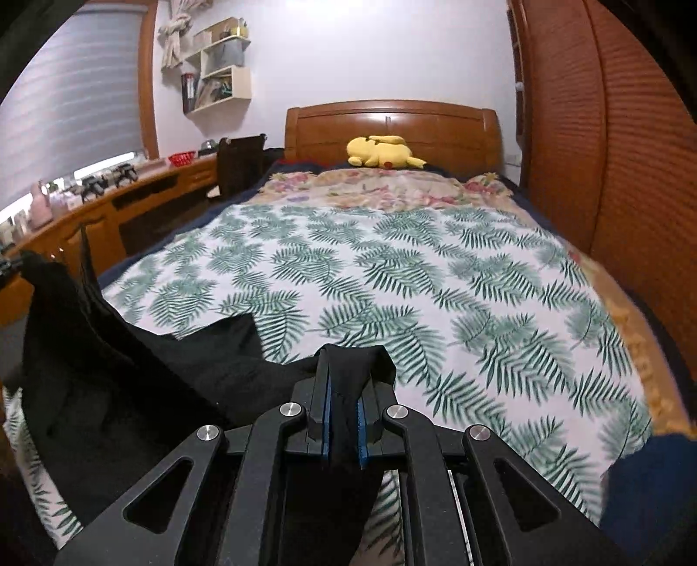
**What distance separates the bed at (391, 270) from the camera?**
21.6 inches

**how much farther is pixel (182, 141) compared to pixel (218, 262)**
42.5 inches

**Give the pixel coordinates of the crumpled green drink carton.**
Crumpled green drink carton not visible

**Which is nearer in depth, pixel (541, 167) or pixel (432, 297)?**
Pixel (432, 297)

